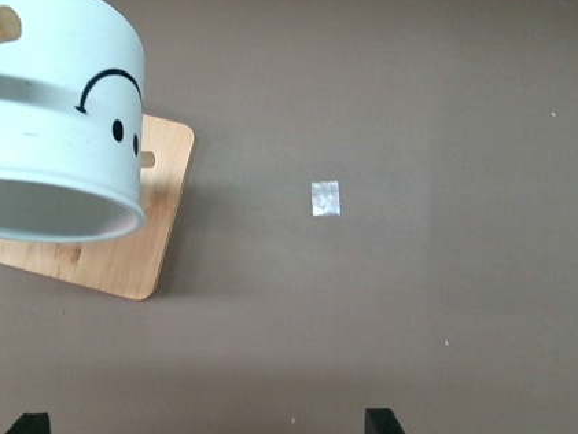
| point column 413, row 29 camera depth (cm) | 49.4 |
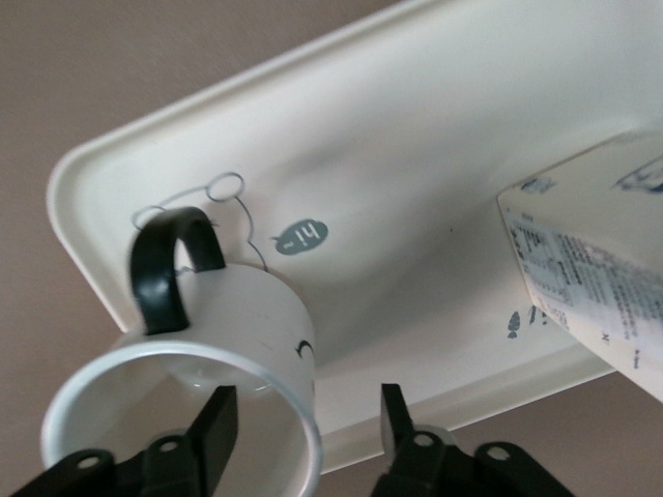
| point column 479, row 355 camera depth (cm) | 23.4 |
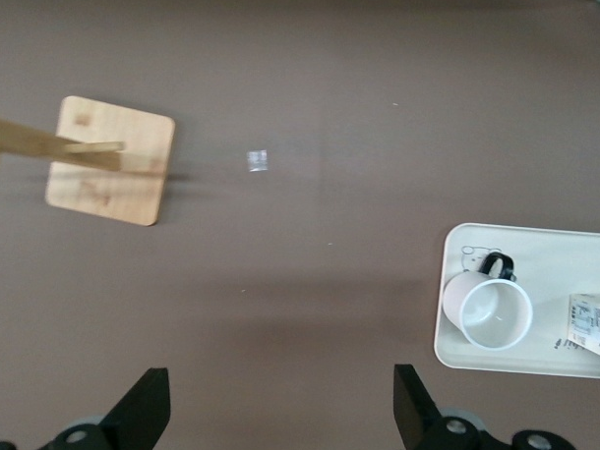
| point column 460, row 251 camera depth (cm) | 55.9 |
